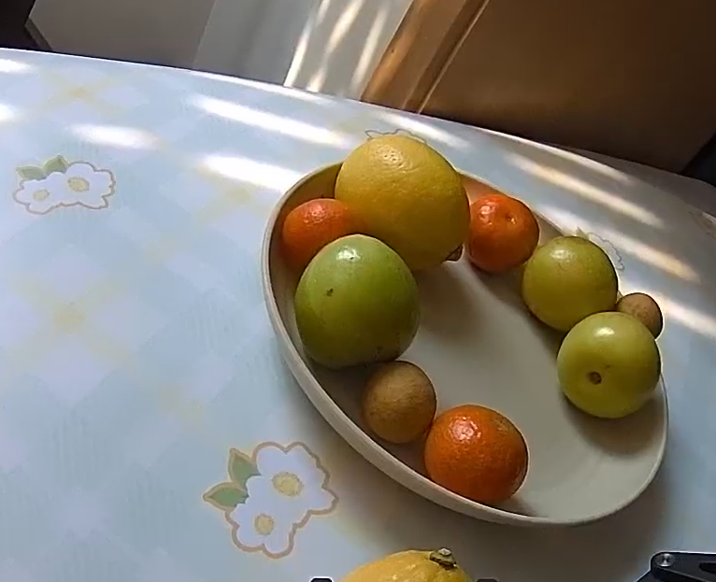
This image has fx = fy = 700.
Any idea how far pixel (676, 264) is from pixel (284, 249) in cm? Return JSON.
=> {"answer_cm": 31.8}
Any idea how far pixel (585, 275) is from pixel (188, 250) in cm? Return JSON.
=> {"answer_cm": 17.7}
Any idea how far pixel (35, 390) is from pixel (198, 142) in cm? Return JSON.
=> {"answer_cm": 16.6}
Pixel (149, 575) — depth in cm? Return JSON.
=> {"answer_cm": 18.8}
